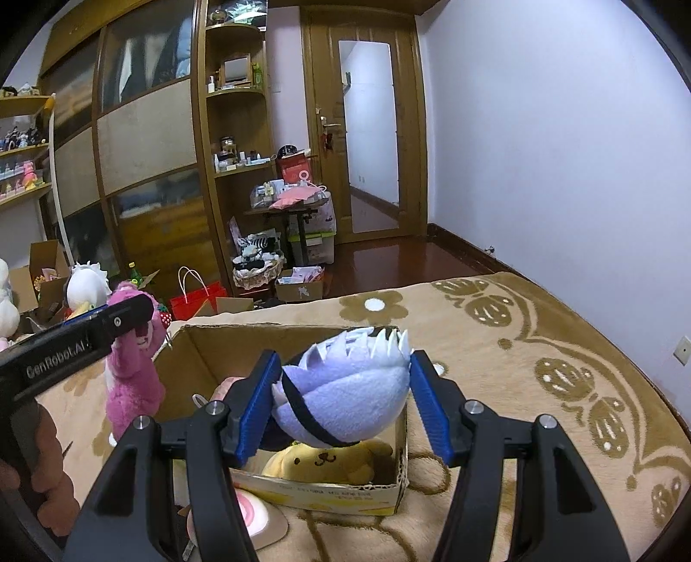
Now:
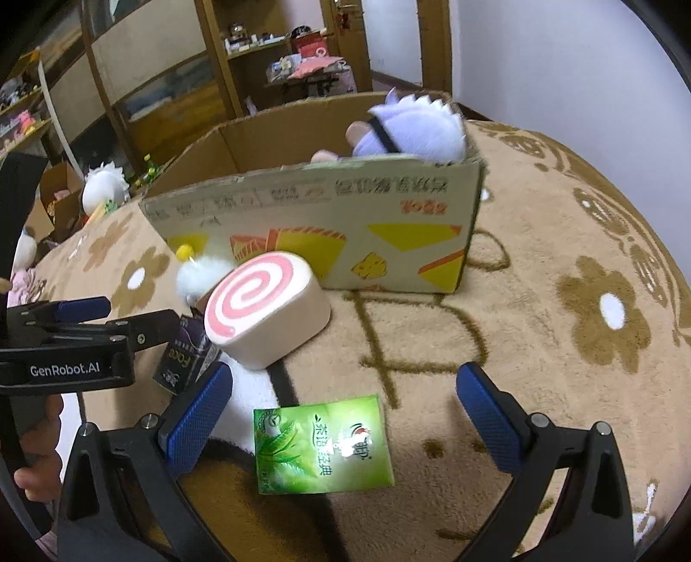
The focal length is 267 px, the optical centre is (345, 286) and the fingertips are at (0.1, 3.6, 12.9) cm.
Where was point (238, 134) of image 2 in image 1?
[204, 338]
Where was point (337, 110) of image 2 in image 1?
[292, 338]
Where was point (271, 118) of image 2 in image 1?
[235, 332]
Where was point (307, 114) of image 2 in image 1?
[266, 337]
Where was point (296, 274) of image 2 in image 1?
[256, 515]
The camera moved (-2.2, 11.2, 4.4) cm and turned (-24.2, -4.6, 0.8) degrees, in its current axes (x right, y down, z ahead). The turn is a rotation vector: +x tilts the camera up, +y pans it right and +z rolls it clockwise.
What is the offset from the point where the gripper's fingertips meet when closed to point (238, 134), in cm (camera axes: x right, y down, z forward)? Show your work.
In image 1: (204, 338)
Lens distortion: too large to triangulate
Depth ≈ 24.5 cm
Right of the camera ≈ -11.9 cm
Down from the camera ≈ -16.9 cm
From the fingertips = (right, down, depth) - fingertips = (-11.9, -16.9, 24.5) - (0.1, 3.6, 12.9) = (-12.0, -20.5, 11.6) cm
If I closed now, would that point be between the fingertips? no
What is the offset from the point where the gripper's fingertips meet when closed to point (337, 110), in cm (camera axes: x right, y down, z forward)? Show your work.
In image 1: (292, 338)
Lens distortion: too large to triangulate
Depth ≈ 21.6 cm
Right of the camera ≈ -0.7 cm
Down from the camera ≈ -16.9 cm
From the fingertips = (right, down, depth) - fingertips = (-0.7, -16.9, 21.6) - (0.1, 3.6, 12.9) = (-0.8, -20.5, 8.7) cm
If I closed now, would that point be between the fingertips? no
